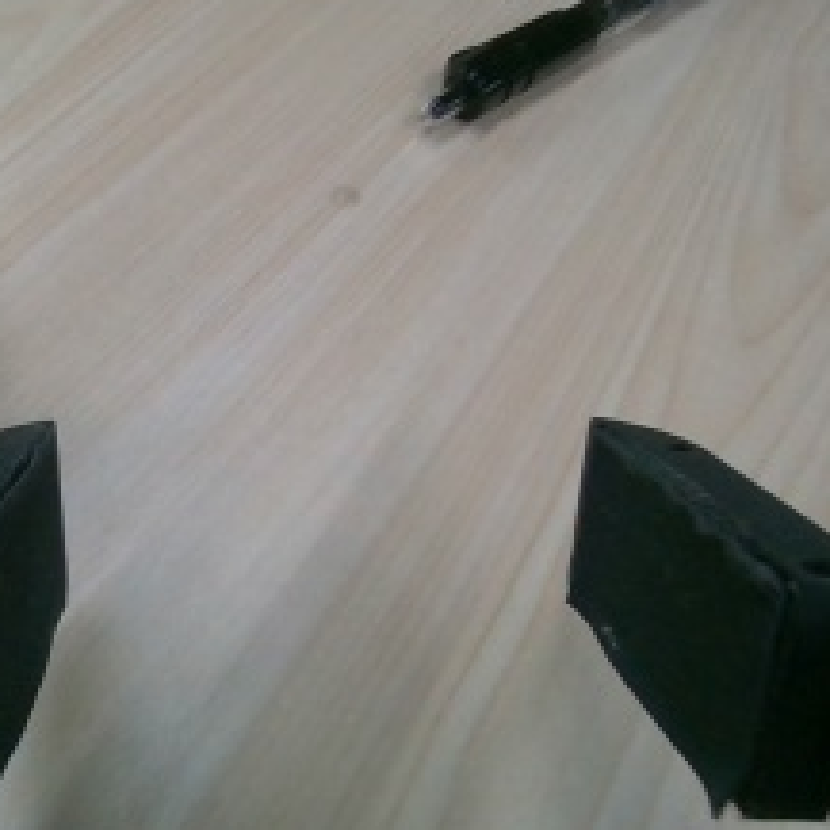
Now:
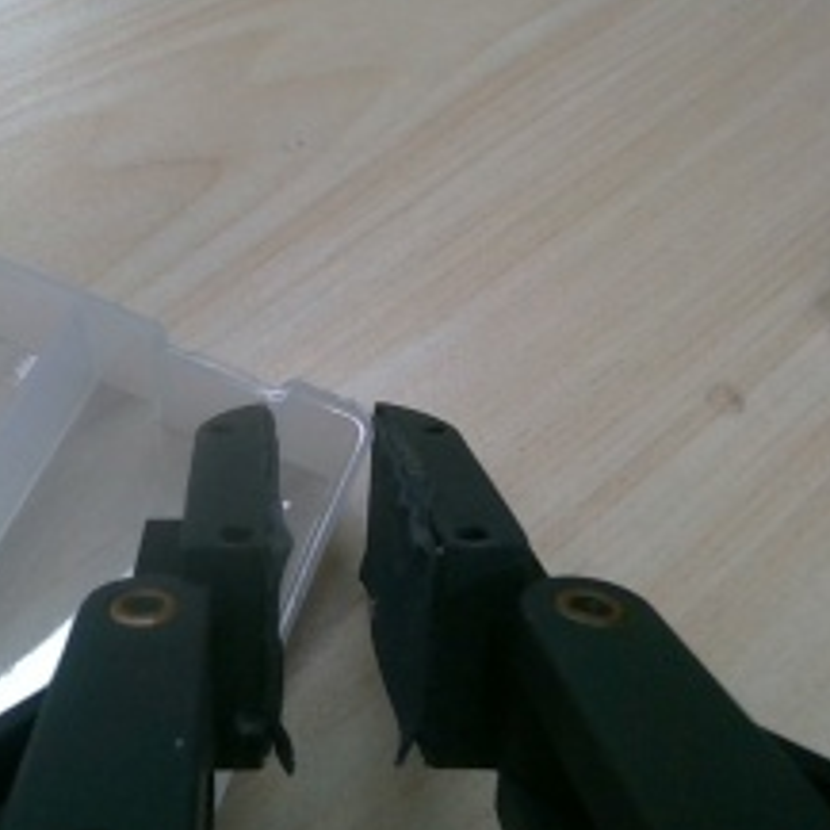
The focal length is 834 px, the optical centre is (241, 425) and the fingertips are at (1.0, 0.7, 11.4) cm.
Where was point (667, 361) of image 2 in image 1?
[298, 178]
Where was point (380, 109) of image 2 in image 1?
[41, 40]
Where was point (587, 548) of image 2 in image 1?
[247, 318]
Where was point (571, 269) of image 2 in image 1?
[214, 128]
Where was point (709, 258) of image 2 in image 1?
[321, 103]
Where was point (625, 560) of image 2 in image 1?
[278, 321]
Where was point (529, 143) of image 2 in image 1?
[169, 46]
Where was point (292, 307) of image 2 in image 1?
out of view
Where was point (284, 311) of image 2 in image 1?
out of view
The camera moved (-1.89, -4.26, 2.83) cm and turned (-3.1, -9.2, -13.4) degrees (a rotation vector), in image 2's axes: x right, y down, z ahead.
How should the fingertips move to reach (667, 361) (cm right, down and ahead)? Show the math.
Same point in image 1: (298, 178)
Lens distortion: small
With the camera's turn undone = (298, 178) rotated by (3.1, 9.2, 13.4) degrees = (501, 157)
Shift in y = 157 - 361 = -204 px
Pixels from centre = 157 - 425 = -268 px
Depth = (focal length * move down - pixels from centre * move ahead) / shift = (834 * (-4.26) - (-268) * 2.83) / (-204) = (-3552.84 - (-758.44)) / (-204) = -2794.4 / (-204) = 13.7 cm
Right of the camera = (x - centre x) * depth / focal length = (667 - 241) * 13.7 / 834 = 7.0 cm
Down from the camera = (y - centre y) * depth / focal length = (361 - 425) * 13.7 / 834 = -1.1 cm
From the fingertips = (right, down, depth) - fingertips = (7.0, -1.1, 13.7) - (1.0, 0.7, 11.4) = (6.0, -1.8, 2.3) cm
If I closed now, would that point be between the fingertips? no
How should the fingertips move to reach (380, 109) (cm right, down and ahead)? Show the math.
Same point in image 1: (41, 40)
Lens distortion: small
With the camera's turn undone = (41, 40) rotated by (3.1, 9.2, 13.4) degrees = (274, -30)
Shift in y = -30 - 109 = -139 px
Pixels from centre = -30 - 425 = -455 px
Depth = (focal length * move down - pixels from centre * move ahead) / shift = (834 * (-4.26) - (-455) * 2.83) / (-139) = (-3552.84 - (-1287.65)) / (-139) = -2265.19 / (-139) = 16.3 cm
Right of the camera = (x - centre x) * depth / focal length = (380 - 241) * 16.3 / 834 = 2.7 cm
Down from the camera = (y - centre y) * depth / focal length = (109 - 425) * 16.3 / 834 = -6.2 cm
From the fingertips = (right, down, depth) - fingertips = (2.7, -6.2, 16.3) - (1.0, 0.7, 11.4) = (1.7, -6.9, 4.9) cm
If I closed now, would that point be between the fingertips? no
